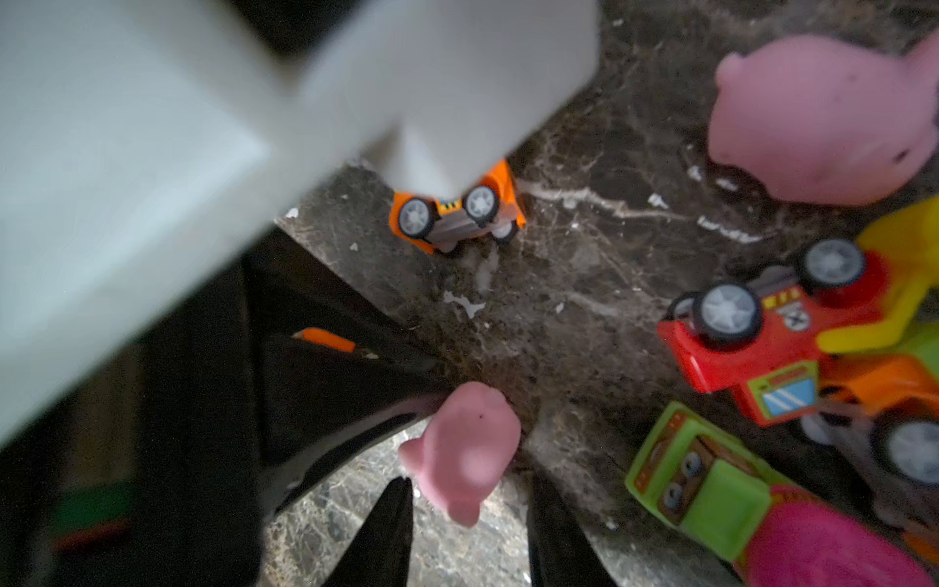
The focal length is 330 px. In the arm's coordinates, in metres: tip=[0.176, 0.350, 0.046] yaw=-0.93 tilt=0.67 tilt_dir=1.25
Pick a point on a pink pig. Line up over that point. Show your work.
Pink pig: at (458, 459)
Going straight down, the gripper lands at: (478, 476)
Offset right in the image ≈ -0.006 m
Offset up in the image ≈ 0.005 m
Image right, in the arm's axes = (cos(yaw), sin(yaw)) = (cos(-0.93), sin(-0.93)) = (0.598, -0.802)
Image up, in the arm's axes = (-sin(yaw), cos(yaw)) = (0.802, 0.598)
Move = offset right × image right + offset up × image up = -0.006 × (0.598, -0.802) + 0.005 × (0.802, 0.598) = (0.000, 0.008) m
New position = tip + move = (0.176, 0.350) + (0.000, 0.008) = (0.176, 0.358) m
Length of the move = √(0.000² + 0.008²) = 0.008 m
Lined up to begin with (within 0.02 m)? 0.008 < 0.02, so yes
